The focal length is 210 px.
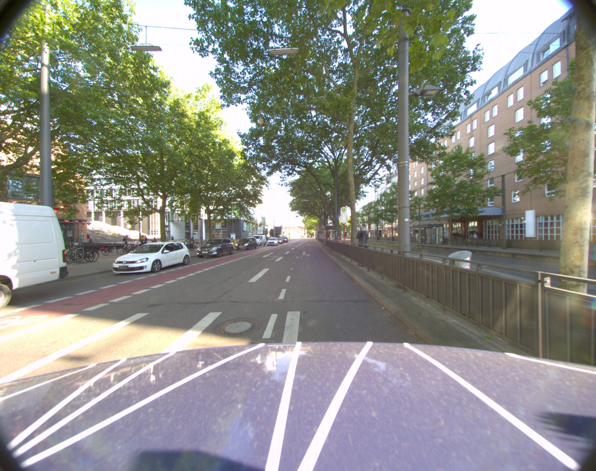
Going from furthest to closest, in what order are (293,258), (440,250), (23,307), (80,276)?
1. (440,250)
2. (293,258)
3. (80,276)
4. (23,307)

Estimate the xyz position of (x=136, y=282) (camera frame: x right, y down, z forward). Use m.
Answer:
(-6.50, 1.79, 8.36)

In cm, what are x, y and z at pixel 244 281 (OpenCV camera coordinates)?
(-206, 166, 796)

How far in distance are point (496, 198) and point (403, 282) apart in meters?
40.0

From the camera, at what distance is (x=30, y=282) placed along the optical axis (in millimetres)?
5470

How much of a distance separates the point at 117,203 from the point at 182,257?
13.2 metres

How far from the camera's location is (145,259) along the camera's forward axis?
32.1ft

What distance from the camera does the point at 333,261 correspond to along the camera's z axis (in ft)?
39.7

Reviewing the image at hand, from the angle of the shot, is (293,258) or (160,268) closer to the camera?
(160,268)

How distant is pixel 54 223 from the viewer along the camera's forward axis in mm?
6122

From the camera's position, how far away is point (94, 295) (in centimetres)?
663

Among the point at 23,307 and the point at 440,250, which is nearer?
the point at 23,307

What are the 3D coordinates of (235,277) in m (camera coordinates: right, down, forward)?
(-2.70, 1.69, 8.90)

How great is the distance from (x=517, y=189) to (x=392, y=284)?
123 ft

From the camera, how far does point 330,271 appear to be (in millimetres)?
9450

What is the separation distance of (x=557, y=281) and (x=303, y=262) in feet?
34.5

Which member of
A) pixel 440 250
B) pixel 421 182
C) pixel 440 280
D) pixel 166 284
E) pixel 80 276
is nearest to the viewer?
pixel 440 280

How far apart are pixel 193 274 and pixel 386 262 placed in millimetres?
8411

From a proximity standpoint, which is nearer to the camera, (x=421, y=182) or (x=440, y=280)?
(x=440, y=280)

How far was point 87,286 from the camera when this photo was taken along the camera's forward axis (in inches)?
308

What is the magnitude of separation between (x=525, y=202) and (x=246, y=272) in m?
38.0

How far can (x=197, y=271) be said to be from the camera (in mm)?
10623

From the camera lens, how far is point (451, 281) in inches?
127
